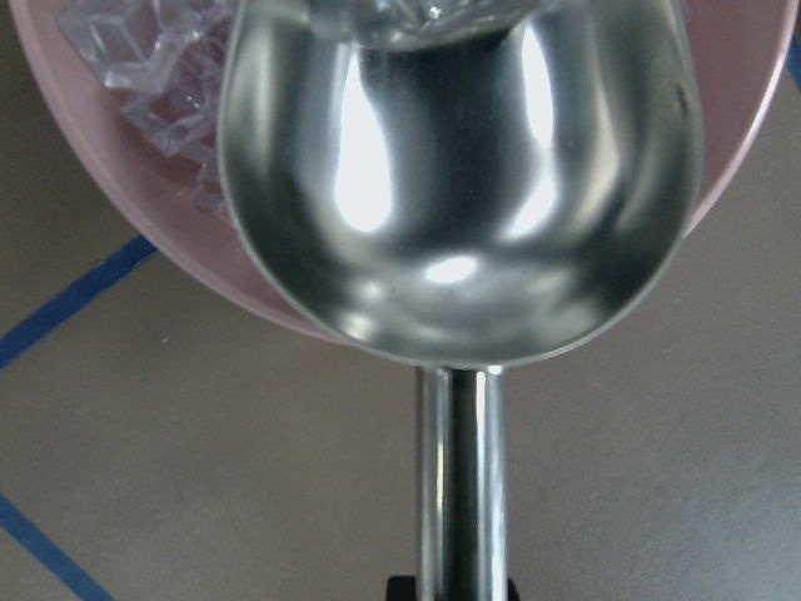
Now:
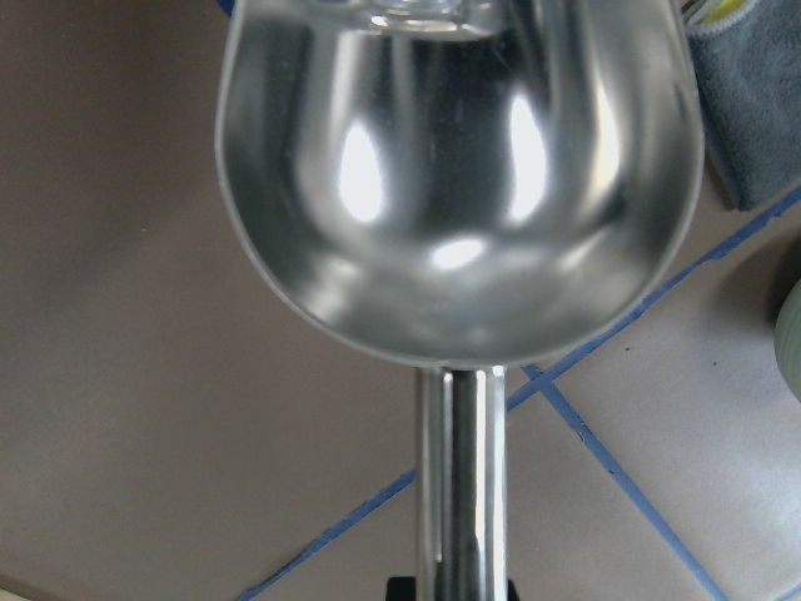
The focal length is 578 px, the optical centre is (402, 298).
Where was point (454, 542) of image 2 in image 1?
moved
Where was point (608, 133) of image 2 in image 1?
moved
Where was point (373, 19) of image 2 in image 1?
out of view
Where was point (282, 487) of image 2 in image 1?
out of view
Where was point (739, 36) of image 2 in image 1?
out of view
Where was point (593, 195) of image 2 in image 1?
moved
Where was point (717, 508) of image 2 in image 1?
out of view
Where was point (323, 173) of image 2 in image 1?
moved
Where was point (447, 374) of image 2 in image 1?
moved
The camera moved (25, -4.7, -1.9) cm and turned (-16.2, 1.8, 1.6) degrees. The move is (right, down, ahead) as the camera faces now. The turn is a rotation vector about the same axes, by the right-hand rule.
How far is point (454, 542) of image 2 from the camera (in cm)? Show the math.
Same point in image 1: it moved, so can't triangulate
Depth by eye ≈ 10.7 cm
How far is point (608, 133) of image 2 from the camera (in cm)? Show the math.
Same point in image 1: it moved, so can't triangulate
Depth by eye ≈ 13.8 cm
